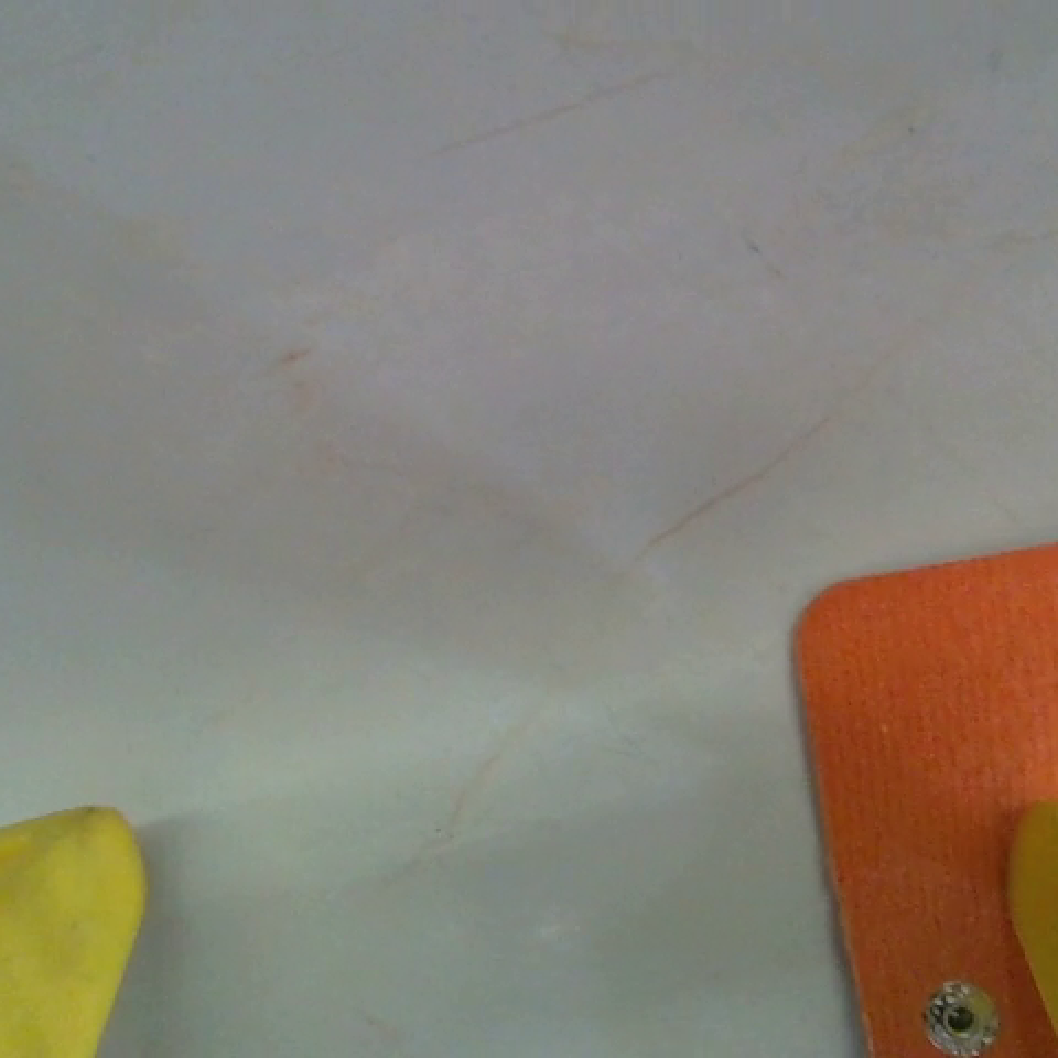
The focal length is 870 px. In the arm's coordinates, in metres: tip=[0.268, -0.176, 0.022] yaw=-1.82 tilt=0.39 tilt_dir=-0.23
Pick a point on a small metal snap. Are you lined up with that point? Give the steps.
Small metal snap: at (959, 1015)
Spot straight below the gripper: (571, 823)
Error right in the picture: about 0.044 m
Error up in the picture: about -0.022 m
Picture right, in the arm's axes = (cos(yaw), sin(yaw)) = (cos(-1.82), sin(-1.82)) = (-0.247, -0.969)
Picture up, in the arm's axes = (-sin(yaw), cos(yaw)) = (0.969, -0.247)
Move = error right * picture right + error up * picture up = 0.044 * (-0.247, -0.969) + (-0.022) * (0.969, -0.247) = (-0.032, -0.037) m
Target = tip + move = (0.268, -0.176) + (-0.032, -0.037) = (0.236, -0.213) m
Distance to move = sqrt((-0.032)^2 + (-0.037)^2) = 0.049 m
Lined up (within 0.02 m)? 0.049 >= 0.02, so no
